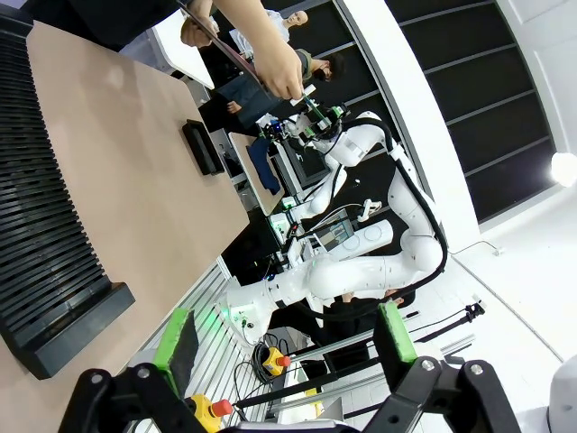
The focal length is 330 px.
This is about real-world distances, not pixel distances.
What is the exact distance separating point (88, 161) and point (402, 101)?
460.8 cm

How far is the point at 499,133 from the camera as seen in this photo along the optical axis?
442.1cm

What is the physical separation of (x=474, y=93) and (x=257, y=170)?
4.114 meters

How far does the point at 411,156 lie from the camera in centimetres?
464.1

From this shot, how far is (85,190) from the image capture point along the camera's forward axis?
430 mm

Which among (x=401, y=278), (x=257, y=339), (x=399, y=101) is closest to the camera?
(x=401, y=278)

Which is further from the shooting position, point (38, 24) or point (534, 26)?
point (534, 26)

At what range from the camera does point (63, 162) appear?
396 mm

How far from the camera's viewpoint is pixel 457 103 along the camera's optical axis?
4381 mm

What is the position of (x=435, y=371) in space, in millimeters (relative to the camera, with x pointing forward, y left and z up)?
(91, -48, -49)

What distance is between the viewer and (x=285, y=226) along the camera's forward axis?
2.231 meters

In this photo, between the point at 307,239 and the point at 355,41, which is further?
the point at 355,41

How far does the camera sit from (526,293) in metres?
2.912

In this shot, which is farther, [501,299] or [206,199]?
[501,299]

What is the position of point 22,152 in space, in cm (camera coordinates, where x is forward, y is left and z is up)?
(29.7, 32.3, 8.4)

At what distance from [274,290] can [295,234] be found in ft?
4.747

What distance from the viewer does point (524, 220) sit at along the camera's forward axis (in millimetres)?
4304

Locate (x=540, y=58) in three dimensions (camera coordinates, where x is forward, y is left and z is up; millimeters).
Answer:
(3632, -4066, 2630)

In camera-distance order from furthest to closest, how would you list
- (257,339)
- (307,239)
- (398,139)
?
(398,139) > (307,239) > (257,339)

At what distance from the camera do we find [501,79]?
4181 millimetres

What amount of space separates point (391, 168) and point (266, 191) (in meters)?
3.180

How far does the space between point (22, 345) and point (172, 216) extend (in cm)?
48.0

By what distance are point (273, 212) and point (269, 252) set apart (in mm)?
513
